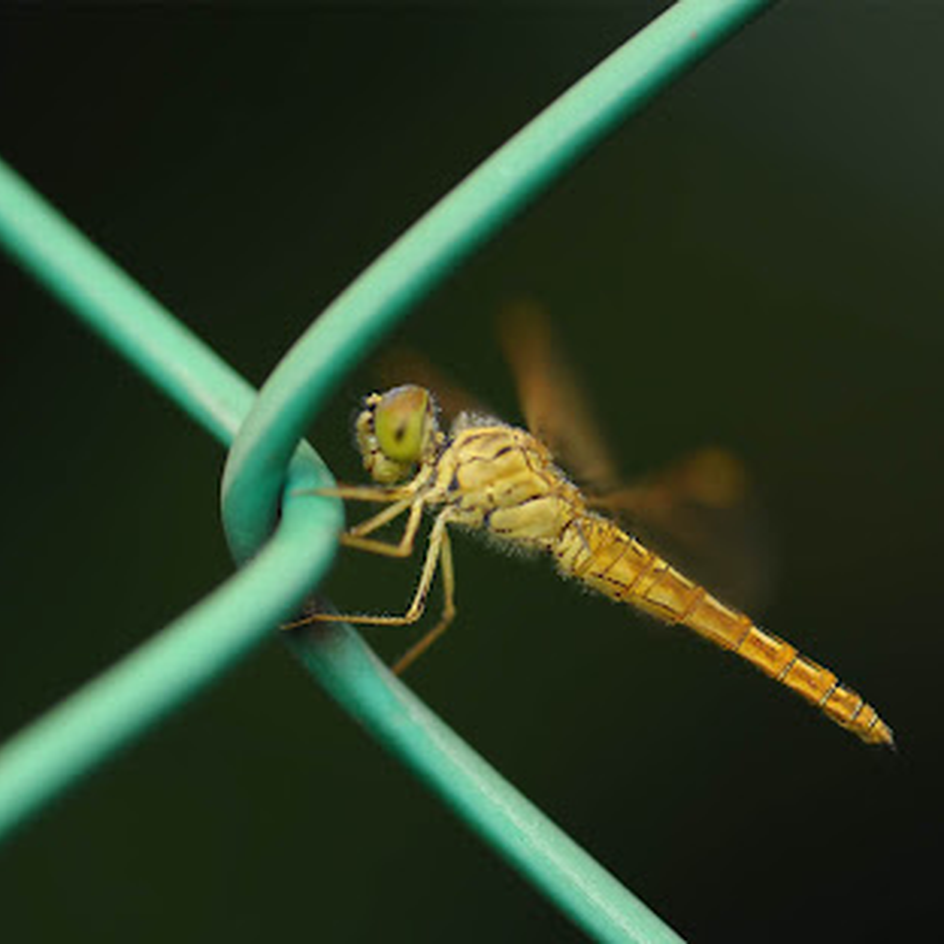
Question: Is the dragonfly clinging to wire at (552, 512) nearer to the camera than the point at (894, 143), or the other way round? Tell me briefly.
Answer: The dragonfly clinging to wire at (552, 512), I think.

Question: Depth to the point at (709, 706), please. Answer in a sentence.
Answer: I'd say 5.7 in.

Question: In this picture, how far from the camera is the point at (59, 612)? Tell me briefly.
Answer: About 5.3 in.

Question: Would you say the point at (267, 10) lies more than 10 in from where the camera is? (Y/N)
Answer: N.

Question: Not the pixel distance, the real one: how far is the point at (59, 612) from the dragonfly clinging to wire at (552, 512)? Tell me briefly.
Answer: Estimated: 1.2 in.

